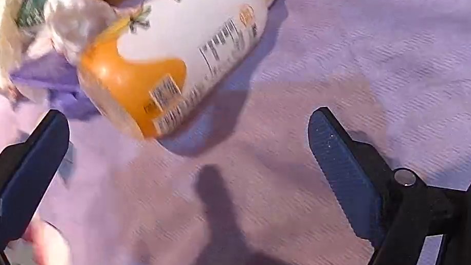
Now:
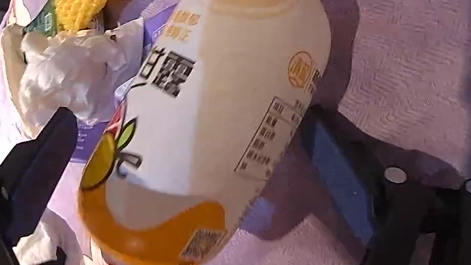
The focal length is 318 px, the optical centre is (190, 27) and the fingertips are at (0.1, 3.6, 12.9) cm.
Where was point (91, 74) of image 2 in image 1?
[96, 19]
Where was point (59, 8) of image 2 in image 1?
out of view
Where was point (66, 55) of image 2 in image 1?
out of view
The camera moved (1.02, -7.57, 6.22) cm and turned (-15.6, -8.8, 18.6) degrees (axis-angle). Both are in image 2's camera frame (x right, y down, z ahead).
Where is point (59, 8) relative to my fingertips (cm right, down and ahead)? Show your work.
In image 1: out of view, so can't triangulate
Depth ~ 20.9 cm
Right of the camera ~ -9.2 cm
Down from the camera ~ -1.3 cm
Offset = (right, down, depth) - fingertips = (-9.2, -1.3, 20.9) - (0.1, 3.6, 12.9) = (-9.3, -4.9, 8.0) cm
Would the fingertips close on that exact spot? no
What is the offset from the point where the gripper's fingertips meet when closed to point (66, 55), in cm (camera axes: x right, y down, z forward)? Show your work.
In image 1: out of view, so can't triangulate
Depth ~ 14.4 cm
Right of the camera ~ -6.0 cm
Down from the camera ~ 1.4 cm
Offset = (right, down, depth) - fingertips = (-6.0, 1.4, 14.4) - (0.1, 3.6, 12.9) = (-6.1, -2.2, 1.5) cm
Would the fingertips close on that exact spot? no
